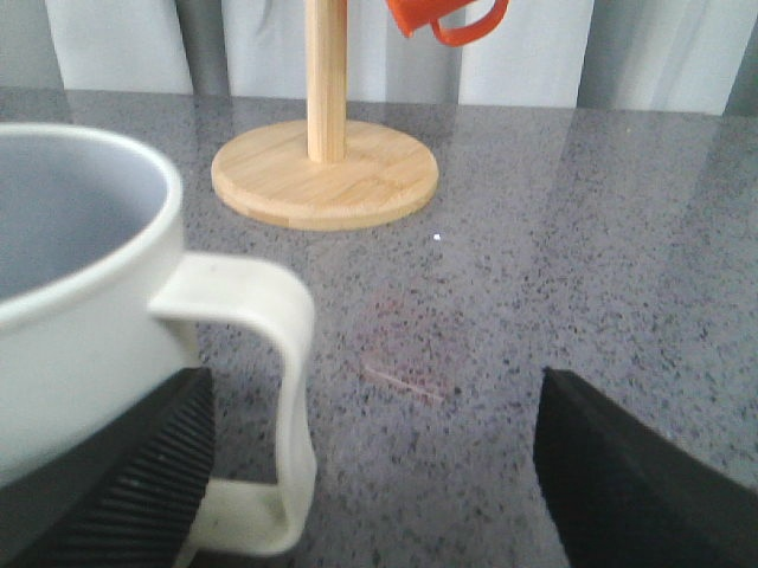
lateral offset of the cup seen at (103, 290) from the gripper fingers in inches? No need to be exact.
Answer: Left: 2 inches
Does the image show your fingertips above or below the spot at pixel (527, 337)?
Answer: Below
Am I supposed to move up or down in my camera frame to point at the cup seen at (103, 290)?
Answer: Up
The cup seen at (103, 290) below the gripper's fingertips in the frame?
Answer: No
